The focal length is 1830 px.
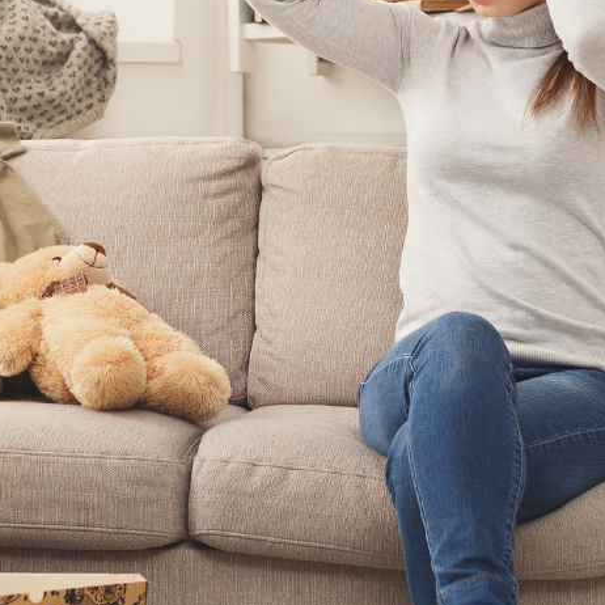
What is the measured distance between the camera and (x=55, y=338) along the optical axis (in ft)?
7.87

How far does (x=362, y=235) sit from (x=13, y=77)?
1104mm

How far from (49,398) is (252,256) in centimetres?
44

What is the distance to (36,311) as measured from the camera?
8.16ft

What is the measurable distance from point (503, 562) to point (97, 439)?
562 mm

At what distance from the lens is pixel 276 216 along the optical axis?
108 inches

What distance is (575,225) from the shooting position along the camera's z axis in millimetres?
2151

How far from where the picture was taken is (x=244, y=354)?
2701 mm

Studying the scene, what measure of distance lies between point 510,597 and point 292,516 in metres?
0.34

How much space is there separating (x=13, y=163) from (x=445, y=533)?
1232mm

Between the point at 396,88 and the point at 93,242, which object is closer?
the point at 396,88

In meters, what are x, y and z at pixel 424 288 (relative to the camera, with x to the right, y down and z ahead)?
(0.14, -0.02, 2.18)

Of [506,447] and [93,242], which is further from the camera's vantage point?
[93,242]

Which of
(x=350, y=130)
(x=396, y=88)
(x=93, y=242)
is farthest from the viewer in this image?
(x=350, y=130)

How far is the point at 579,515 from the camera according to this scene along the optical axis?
205cm

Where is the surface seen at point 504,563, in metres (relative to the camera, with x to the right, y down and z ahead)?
(0.21, 0.27, 1.87)

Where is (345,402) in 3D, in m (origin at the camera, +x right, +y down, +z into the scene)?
(0.06, 0.14, 2.61)

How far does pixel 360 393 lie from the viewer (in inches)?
85.7

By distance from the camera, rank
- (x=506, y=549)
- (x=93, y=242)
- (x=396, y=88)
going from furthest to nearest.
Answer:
1. (x=93, y=242)
2. (x=396, y=88)
3. (x=506, y=549)

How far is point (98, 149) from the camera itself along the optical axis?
2.83 metres

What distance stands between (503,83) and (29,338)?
73cm

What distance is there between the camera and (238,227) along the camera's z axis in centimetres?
275

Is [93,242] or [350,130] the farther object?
[350,130]
